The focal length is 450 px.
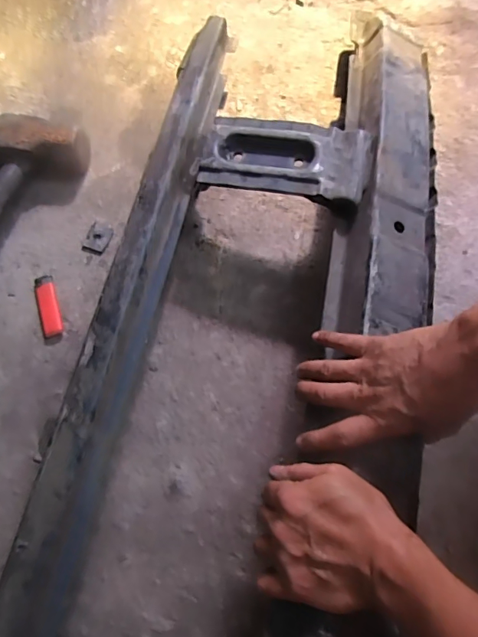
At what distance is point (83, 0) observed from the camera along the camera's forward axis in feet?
2.402

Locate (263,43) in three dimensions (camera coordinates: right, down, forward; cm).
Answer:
(3.7, -42.0, 69.2)

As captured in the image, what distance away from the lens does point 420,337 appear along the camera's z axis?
37.3cm

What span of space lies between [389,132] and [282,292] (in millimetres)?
219

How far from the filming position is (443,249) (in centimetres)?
58.3

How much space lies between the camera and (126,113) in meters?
0.649

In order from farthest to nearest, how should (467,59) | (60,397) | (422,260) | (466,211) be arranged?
(467,59) > (466,211) > (60,397) > (422,260)

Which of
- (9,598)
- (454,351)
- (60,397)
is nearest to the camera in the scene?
(454,351)

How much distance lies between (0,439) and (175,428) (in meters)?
0.200

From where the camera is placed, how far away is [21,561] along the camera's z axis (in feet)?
1.292

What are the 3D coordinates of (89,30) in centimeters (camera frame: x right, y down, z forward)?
(-23.4, -45.1, 71.0)

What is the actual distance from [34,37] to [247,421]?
67.2cm

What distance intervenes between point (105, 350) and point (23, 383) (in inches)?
6.05

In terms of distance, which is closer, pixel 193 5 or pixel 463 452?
pixel 463 452

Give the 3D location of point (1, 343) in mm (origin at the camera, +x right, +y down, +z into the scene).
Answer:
(-291, 31, 554)

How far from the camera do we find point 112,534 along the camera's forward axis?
0.484 meters

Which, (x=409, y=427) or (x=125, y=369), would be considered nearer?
(x=409, y=427)

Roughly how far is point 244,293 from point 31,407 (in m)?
0.287

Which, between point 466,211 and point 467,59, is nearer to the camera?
point 466,211

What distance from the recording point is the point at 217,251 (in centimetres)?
59.1

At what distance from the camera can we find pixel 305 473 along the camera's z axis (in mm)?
380

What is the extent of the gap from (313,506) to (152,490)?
220 millimetres

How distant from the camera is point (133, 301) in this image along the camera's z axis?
1.562ft
